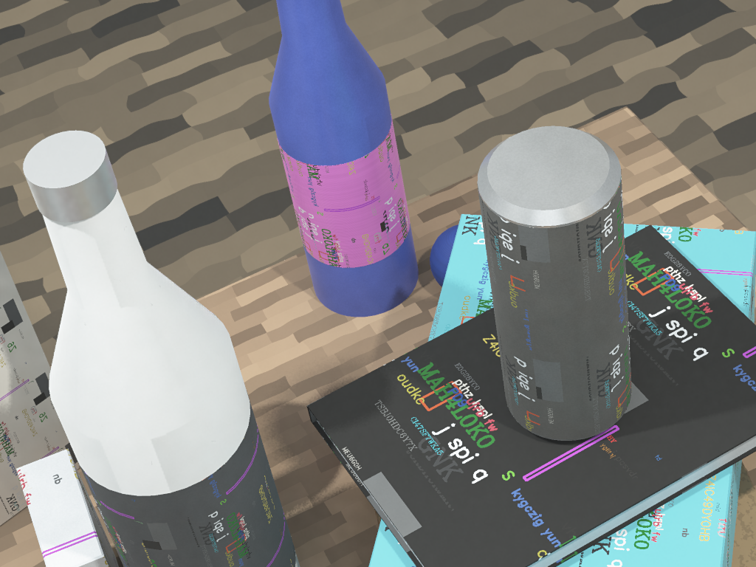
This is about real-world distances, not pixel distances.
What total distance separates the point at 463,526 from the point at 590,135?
0.549 ft

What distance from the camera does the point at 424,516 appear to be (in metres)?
0.70

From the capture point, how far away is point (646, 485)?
0.69 m

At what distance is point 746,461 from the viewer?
84.8 centimetres

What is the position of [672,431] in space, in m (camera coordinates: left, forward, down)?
(-0.121, 0.708, 0.061)

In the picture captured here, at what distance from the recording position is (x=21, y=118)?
2.06 m

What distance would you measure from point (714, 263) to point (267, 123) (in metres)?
1.26

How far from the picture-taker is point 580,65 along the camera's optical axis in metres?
1.99

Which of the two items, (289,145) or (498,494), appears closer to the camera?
(498,494)

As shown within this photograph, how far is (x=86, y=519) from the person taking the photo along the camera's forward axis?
2.517 feet

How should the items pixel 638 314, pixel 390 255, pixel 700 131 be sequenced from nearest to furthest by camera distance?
pixel 638 314 < pixel 390 255 < pixel 700 131

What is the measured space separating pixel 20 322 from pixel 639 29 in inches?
52.26

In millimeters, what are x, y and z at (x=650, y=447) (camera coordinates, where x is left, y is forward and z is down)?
(-112, 704, 67)

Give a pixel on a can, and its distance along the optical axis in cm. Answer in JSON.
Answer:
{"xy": [558, 280], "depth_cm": 63.6}

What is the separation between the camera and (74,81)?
2.10 metres

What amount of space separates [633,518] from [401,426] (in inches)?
4.15

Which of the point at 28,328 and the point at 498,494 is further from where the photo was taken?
the point at 28,328

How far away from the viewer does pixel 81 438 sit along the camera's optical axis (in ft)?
2.23
